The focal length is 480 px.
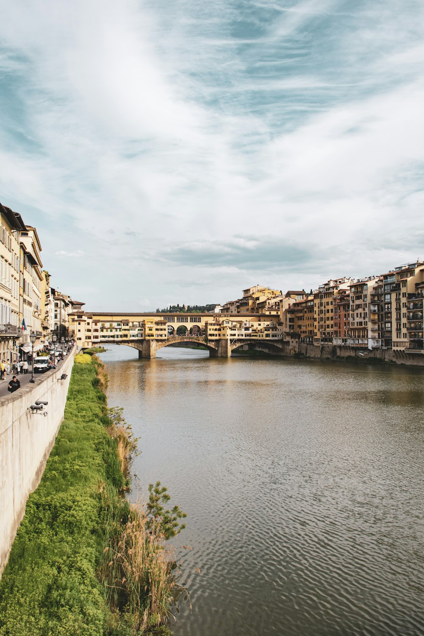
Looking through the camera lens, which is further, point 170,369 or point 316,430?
point 170,369

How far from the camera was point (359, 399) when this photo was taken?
1513 inches

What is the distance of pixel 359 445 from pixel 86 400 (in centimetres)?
1510

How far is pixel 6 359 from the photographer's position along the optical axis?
3225 cm

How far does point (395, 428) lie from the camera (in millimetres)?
27500

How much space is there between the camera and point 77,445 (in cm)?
1742

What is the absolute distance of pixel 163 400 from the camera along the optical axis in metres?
39.1

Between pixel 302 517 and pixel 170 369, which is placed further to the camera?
pixel 170 369

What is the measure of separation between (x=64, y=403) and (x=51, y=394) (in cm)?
801

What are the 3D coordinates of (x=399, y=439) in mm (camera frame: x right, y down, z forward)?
(9599, 6229, 24812)

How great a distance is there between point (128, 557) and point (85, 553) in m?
1.07

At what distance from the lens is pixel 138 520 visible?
1233cm

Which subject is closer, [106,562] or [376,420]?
[106,562]

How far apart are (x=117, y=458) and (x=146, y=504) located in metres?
3.53

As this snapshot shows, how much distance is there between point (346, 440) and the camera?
2497cm

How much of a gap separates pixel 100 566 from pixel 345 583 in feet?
18.8

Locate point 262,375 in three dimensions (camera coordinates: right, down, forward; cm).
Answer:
(630, 720, 6062)

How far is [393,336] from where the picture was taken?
243ft

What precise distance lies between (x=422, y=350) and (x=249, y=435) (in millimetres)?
48013

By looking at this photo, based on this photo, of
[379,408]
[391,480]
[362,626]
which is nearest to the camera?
[362,626]

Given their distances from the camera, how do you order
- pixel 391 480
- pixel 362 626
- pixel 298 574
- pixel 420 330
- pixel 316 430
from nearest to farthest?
pixel 362 626 < pixel 298 574 < pixel 391 480 < pixel 316 430 < pixel 420 330

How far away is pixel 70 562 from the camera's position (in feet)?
32.3

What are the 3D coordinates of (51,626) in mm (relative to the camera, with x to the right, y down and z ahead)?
(-2590, 4985, 7809)
